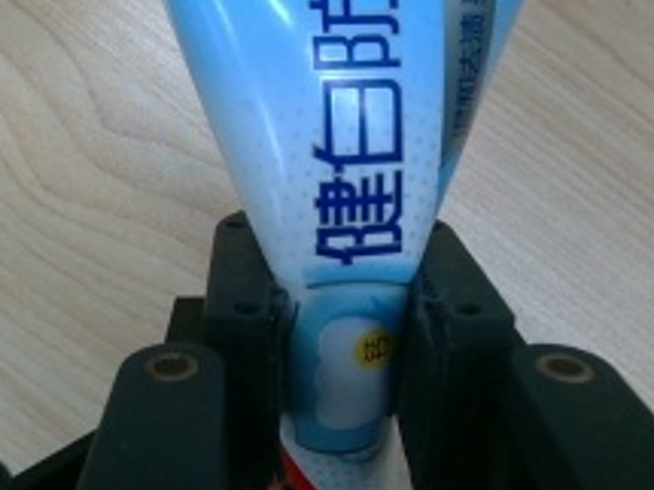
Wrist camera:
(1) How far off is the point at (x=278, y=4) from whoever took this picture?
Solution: Around 66 millimetres.
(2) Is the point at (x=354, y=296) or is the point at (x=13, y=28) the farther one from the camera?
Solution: The point at (x=13, y=28).
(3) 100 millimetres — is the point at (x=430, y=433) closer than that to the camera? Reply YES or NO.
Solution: YES.
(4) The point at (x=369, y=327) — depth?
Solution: Around 85 millimetres.
